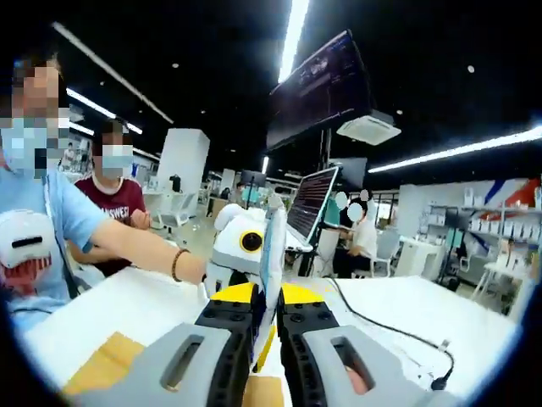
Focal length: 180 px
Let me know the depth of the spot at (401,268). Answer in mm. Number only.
2274
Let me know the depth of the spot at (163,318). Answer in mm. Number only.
212
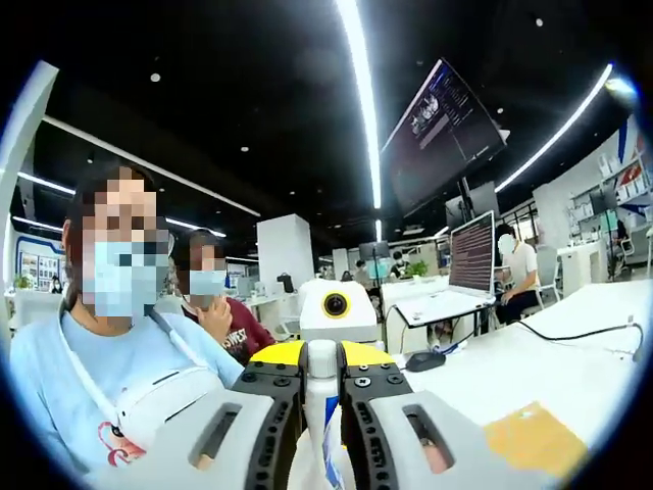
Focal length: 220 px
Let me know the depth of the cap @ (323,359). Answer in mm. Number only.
100
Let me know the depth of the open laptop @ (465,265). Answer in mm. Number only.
616
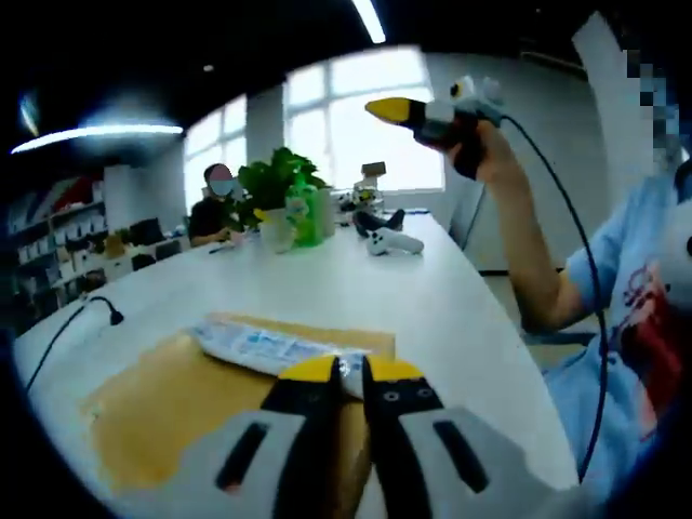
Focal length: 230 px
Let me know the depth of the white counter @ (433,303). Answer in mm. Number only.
262
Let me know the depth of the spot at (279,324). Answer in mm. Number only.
190
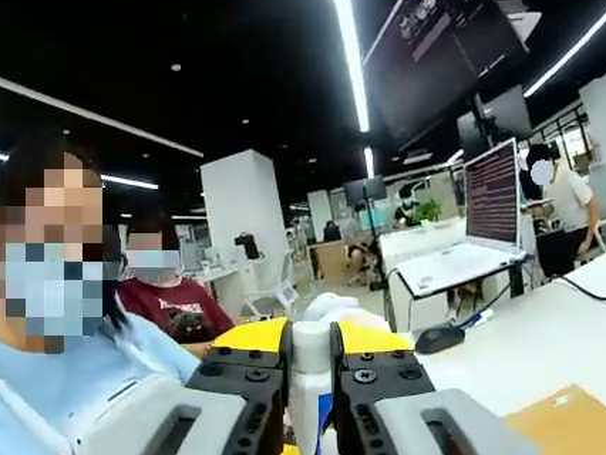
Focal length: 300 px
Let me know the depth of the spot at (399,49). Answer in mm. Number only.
716
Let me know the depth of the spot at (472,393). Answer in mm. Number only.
318
